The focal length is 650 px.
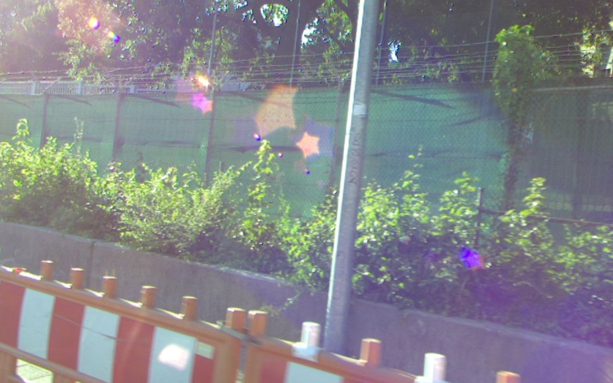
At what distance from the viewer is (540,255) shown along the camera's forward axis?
4953mm

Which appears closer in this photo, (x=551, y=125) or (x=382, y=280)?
(x=382, y=280)

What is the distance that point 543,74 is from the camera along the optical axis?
650 centimetres

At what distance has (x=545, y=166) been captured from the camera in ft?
21.3

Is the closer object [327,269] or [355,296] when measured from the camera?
[355,296]

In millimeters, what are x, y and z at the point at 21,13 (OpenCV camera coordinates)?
(-22901, -13804, 55399)

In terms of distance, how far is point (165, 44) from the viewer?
25.0 m

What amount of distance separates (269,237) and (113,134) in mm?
5539

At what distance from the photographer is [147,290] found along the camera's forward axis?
6.61 meters

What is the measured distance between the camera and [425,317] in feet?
15.8

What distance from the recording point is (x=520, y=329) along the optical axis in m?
4.62

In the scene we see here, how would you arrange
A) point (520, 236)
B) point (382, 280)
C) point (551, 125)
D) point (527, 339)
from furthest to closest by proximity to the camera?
point (551, 125)
point (382, 280)
point (520, 236)
point (527, 339)

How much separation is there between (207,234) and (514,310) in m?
3.47

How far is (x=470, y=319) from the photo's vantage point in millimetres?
4799

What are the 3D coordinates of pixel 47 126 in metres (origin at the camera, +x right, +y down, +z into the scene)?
(-4.86, -1.18, 12.84)

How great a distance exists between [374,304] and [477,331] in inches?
34.6

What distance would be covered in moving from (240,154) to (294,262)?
3240 mm

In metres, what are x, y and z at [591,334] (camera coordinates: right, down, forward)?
(1.97, 0.95, 4.33)

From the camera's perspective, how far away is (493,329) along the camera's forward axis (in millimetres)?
4481

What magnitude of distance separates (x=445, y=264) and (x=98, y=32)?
2739 cm

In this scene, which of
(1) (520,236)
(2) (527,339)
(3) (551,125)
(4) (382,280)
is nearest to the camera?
(2) (527,339)

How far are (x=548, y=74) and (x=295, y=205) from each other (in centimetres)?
367

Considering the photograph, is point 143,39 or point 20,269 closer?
point 20,269
